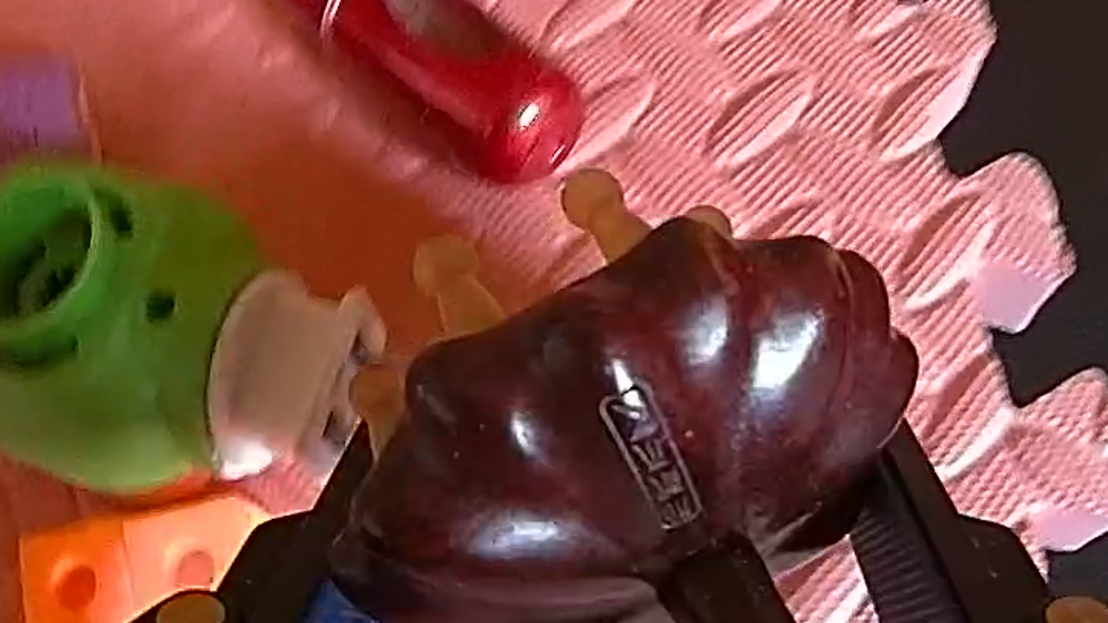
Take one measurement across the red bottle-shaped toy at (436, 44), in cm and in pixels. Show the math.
True size ≈ 2.3 cm
Opposite edges: (392, 100), (471, 0)
Size in pixels = √((471 − 392)² + (100 − 0)²) = 127 px
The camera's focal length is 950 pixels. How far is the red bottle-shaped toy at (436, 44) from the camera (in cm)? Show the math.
Distance = focal length × true size ÷ size in pixels = 950 × 2.3 ÷ 127 = 17.2 cm
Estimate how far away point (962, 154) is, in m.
0.180
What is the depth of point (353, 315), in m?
0.130
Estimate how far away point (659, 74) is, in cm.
18.8
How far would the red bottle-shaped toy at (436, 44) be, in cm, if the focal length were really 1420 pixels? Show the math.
Distance = focal length × true size ÷ size in pixels = 1420 × 2.3 ÷ 127 = 25.7 cm
